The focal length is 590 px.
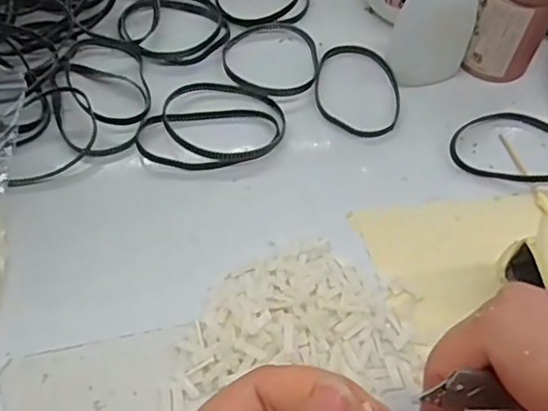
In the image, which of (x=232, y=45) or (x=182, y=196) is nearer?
(x=182, y=196)

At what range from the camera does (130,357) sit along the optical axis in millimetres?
242

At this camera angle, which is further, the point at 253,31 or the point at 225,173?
the point at 253,31

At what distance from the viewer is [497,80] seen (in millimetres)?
347

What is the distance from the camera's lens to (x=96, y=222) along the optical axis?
276 millimetres

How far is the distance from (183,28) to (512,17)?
7.31 inches

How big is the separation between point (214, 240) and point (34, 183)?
0.092 metres

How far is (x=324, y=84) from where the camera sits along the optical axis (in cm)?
33.4

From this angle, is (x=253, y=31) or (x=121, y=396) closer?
(x=121, y=396)

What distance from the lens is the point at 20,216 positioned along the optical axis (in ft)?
0.892

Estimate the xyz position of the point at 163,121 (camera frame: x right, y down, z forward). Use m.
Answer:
(-0.057, -0.043, 0.304)

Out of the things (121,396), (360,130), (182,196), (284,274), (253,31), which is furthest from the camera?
(253,31)

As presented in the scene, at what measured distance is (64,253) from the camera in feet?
0.869

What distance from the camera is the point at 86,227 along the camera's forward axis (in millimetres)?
274

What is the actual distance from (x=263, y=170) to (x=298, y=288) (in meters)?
0.073

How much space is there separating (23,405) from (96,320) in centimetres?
4.2

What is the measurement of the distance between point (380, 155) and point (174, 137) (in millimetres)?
108

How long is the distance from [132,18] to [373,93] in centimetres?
15.1

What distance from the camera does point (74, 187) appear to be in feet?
0.937

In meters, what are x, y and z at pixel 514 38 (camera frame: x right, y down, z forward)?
(0.131, -0.091, 0.319)

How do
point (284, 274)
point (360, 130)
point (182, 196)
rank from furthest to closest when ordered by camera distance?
point (360, 130) → point (182, 196) → point (284, 274)

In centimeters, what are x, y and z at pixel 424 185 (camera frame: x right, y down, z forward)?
(7.7, -1.0, 30.0)

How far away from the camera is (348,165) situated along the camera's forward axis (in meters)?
0.306
